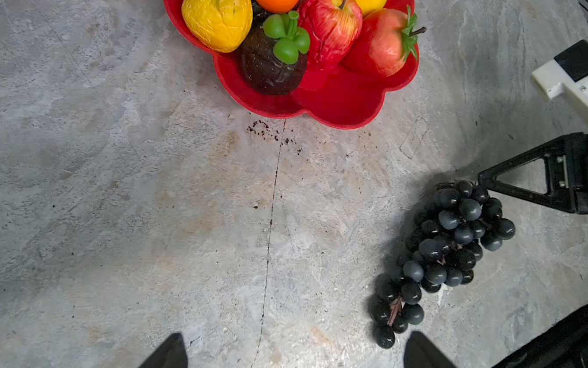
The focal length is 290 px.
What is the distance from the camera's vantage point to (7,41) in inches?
9.28

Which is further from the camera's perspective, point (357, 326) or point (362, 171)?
point (362, 171)

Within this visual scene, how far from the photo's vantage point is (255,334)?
0.250 meters

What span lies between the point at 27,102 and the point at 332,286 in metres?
0.293

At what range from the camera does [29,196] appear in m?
0.221

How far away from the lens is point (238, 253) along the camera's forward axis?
258 millimetres

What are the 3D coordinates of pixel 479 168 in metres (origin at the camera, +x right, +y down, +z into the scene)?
(0.231, -0.018, 0.365)

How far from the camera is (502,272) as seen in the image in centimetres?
34.2

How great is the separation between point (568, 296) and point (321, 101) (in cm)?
38.5

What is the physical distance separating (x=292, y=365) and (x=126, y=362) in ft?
0.420

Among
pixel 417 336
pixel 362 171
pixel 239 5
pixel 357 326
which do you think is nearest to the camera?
pixel 417 336

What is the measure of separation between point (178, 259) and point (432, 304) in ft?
0.832

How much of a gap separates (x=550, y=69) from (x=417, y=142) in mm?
133

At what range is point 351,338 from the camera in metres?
0.274

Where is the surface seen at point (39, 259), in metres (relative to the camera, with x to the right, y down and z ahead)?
(-0.185, 0.051, 0.215)

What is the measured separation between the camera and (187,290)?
0.240 meters

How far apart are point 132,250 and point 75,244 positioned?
0.130 feet

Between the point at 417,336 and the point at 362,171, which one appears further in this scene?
the point at 362,171

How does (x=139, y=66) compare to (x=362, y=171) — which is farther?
(x=362, y=171)

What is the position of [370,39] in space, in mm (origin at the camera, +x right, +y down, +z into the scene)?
(73, -128, 276)

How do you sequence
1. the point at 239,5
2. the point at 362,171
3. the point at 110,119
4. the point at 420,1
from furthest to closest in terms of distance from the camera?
the point at 420,1
the point at 362,171
the point at 110,119
the point at 239,5

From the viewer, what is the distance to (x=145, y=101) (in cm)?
25.9

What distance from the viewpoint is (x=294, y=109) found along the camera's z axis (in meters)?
0.254
